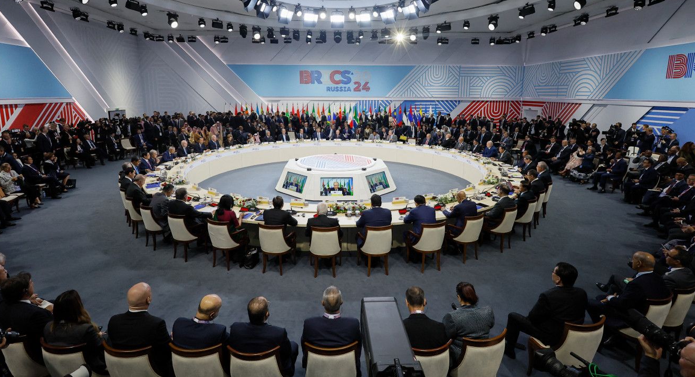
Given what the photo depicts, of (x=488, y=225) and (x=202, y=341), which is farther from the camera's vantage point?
(x=488, y=225)

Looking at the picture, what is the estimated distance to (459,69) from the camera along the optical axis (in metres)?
21.5

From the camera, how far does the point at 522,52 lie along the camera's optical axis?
2135 cm

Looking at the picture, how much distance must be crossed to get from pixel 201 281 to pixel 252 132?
11708 mm

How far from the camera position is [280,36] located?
20628 mm

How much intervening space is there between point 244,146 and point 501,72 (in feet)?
50.8

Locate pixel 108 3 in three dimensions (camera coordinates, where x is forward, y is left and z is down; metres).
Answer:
(13.03, 8.29, -6.42)

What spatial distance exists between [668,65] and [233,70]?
746 inches

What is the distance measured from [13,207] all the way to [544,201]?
12.7m

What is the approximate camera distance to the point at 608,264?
6.44 metres

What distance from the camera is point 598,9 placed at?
14.5 metres

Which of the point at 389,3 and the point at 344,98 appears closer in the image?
the point at 389,3

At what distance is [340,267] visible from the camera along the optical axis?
20.6 feet

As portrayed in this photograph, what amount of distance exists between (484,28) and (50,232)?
19.6 m

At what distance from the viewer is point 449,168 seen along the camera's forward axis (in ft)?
42.5

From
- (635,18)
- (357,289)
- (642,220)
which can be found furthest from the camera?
(635,18)

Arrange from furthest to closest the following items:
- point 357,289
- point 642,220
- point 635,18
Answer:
point 635,18
point 642,220
point 357,289

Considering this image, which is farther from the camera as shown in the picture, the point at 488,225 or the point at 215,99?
the point at 215,99

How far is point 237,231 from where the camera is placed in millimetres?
6081

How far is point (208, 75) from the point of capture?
2086 centimetres

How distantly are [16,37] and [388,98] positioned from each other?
16.4 meters

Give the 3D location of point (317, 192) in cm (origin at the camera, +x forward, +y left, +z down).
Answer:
(959, 78, 9)

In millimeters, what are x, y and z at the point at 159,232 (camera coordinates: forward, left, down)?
(6762, 3400, 791)
